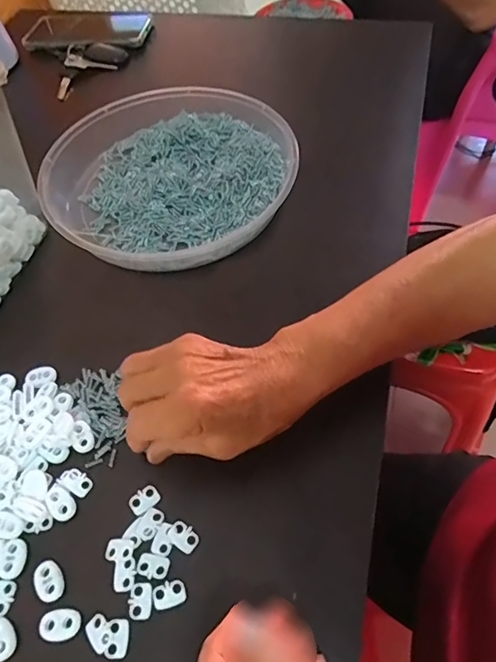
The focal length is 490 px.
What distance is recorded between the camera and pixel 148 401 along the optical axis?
11.48 inches

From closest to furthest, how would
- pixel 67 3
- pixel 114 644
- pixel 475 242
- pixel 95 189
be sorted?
pixel 114 644 → pixel 475 242 → pixel 95 189 → pixel 67 3

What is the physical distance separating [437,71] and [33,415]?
0.998 meters

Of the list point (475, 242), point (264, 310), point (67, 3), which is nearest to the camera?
point (475, 242)

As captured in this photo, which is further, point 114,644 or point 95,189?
point 95,189

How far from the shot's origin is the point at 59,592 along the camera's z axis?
28.8 cm

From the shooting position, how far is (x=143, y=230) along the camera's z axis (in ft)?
1.466

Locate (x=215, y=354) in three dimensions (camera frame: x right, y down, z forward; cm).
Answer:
(-2.0, 1.4, 29.5)

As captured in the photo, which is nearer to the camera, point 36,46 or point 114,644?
point 114,644

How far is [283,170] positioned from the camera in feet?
1.502

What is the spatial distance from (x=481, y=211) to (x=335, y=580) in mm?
1494

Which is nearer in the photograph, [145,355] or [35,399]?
[145,355]

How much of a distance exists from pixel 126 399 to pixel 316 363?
4.70 inches

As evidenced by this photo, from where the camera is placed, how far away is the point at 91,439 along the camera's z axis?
33.9 centimetres

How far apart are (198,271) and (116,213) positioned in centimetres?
10.9

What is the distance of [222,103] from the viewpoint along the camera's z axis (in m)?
0.509

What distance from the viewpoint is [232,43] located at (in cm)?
65.2

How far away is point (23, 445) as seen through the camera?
1.094 feet

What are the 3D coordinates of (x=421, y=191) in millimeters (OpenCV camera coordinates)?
(410, -330, 1161)

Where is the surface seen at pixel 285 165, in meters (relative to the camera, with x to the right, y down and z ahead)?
(0.035, -0.155, 0.461)

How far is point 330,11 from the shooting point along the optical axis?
86.4 centimetres

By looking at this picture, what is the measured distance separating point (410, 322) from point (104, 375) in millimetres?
221

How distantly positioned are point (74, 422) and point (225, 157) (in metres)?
0.287
